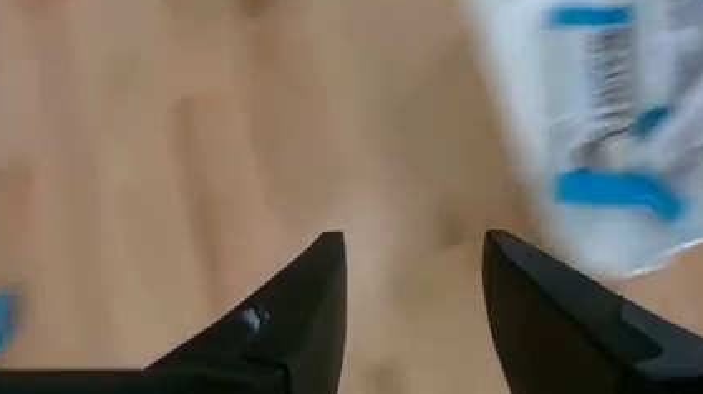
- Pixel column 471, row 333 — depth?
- 24.9 cm.
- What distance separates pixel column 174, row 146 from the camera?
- 29.0 cm.
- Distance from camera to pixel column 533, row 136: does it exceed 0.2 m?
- Yes.
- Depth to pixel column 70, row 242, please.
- 29.8 cm.
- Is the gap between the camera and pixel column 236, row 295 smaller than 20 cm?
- No.
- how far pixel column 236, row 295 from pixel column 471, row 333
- 11.7 cm.
